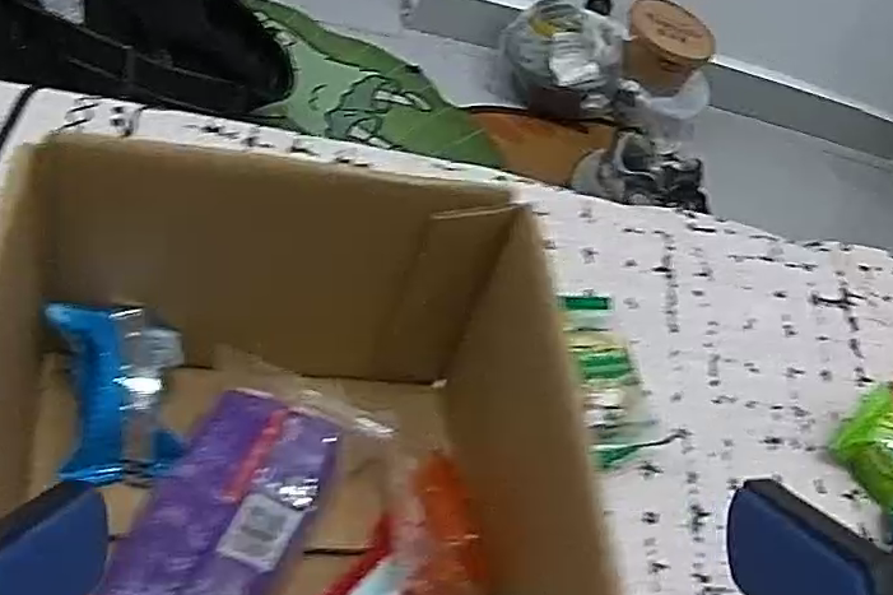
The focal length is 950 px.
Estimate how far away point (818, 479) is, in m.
0.368
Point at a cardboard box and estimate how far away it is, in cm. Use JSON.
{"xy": [413, 293], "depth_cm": 31.0}
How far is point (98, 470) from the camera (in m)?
0.276
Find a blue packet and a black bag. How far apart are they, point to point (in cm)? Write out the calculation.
Blue packet: pixel (122, 352), depth ≈ 28.4 cm
Black bag: pixel (164, 35), depth ≈ 97.5 cm
Offset across the image ≈ 32.5 cm
Depth offset = 97.5 − 28.4 = 69.1 cm
Distance = √(offset across the image² + depth offset²) = √(32.5² + 69.1²) = 76.4 cm
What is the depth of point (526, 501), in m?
0.260
